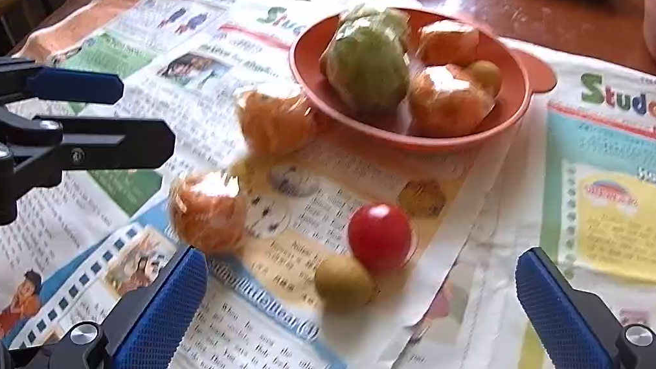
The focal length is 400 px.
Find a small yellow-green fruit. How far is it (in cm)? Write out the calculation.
Pixel: (342, 281)
Endpoints: (322, 260), (361, 307)
Apparent span = √((361 − 322)² + (307 − 260)²) = 61 px
True span ≈ 2.5 cm
Distance = focal length × true span ÷ apparent span = 400 × 2.5 ÷ 61 = 16.4 cm
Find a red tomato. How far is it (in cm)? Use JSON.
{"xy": [379, 236], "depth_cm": 16.0}
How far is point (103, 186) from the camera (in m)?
0.207
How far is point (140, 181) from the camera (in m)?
0.210
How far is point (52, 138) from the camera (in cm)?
9.2
